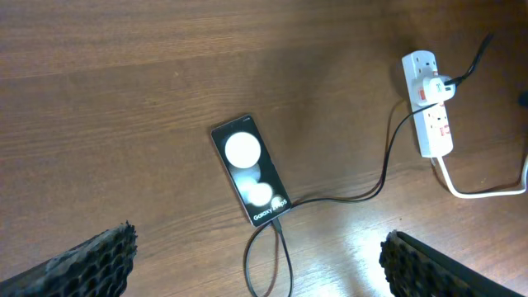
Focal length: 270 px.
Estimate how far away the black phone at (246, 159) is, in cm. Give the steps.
True span ≈ 16.5 cm
Opposite edges: (229, 121), (272, 217)
Span in the image = √((272 − 229)² + (217 − 121)²) = 105 px
Depth = focal length × true span ÷ span in the image = 270 × 16.5 ÷ 105 = 42.4 cm
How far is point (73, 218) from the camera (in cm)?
35.3
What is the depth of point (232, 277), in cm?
40.9
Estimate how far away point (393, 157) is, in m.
0.51
